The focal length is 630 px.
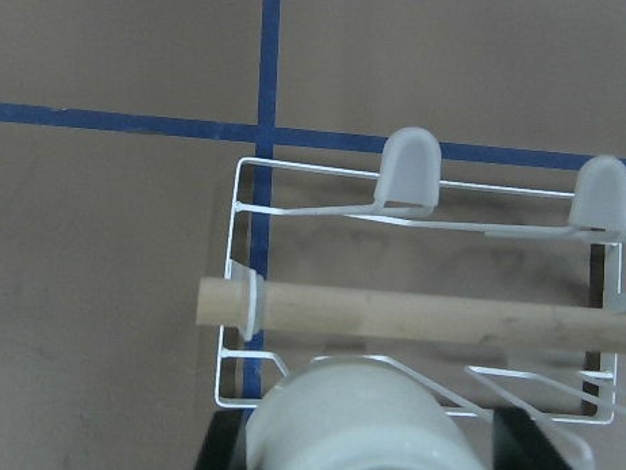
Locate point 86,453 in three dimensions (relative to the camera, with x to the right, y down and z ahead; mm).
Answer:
(-117, 112, 331)

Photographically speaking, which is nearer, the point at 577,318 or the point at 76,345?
the point at 577,318

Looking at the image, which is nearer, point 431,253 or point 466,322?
point 466,322

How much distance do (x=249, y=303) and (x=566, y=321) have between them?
95 millimetres

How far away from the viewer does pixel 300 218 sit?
1.149ft

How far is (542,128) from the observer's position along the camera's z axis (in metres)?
0.376

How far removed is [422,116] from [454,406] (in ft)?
0.548

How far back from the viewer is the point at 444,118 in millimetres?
367

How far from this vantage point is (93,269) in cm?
33.5

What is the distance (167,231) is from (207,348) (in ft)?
0.217

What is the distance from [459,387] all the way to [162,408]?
0.538 feet

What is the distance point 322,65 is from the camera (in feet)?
1.172

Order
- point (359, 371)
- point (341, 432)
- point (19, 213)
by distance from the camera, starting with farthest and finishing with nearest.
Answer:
point (19, 213)
point (359, 371)
point (341, 432)

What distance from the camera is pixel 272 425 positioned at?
0.159 m

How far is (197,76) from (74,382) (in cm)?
17.5

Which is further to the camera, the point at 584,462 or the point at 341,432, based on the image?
the point at 584,462

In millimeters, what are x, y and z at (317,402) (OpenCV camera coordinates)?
(1, 41, 157)

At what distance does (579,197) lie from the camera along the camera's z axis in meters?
0.208

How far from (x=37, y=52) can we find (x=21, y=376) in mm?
170

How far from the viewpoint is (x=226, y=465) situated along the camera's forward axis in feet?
0.422

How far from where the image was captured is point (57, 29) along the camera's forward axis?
33.6 centimetres

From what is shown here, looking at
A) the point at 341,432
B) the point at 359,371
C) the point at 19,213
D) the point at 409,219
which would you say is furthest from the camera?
the point at 409,219

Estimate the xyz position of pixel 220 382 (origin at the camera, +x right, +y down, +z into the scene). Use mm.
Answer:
(-49, 79, 341)
